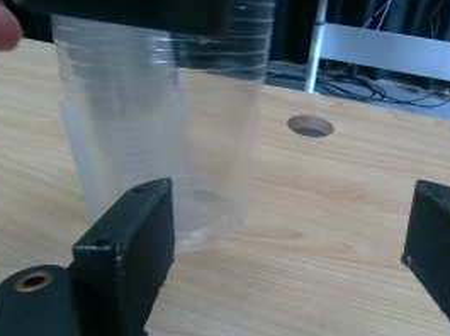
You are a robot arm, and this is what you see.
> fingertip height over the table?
114 millimeters.
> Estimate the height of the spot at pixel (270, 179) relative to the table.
0 millimeters.
